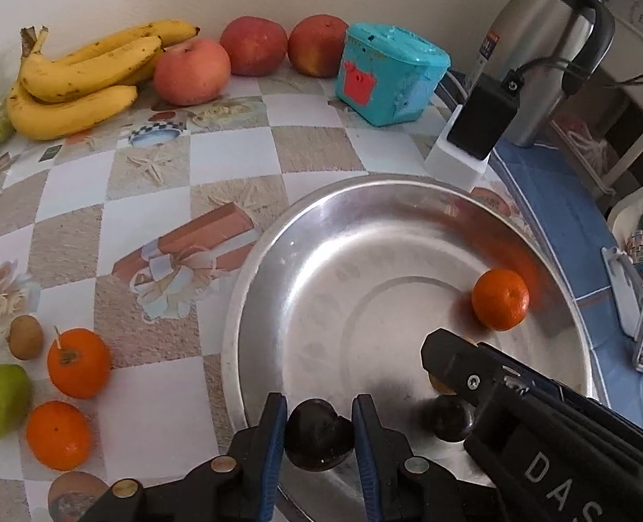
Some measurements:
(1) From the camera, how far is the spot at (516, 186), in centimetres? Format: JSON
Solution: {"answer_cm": 29.5}
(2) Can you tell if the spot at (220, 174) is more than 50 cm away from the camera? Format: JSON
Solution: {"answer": false}
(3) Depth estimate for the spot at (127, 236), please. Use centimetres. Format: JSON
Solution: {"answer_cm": 18.9}
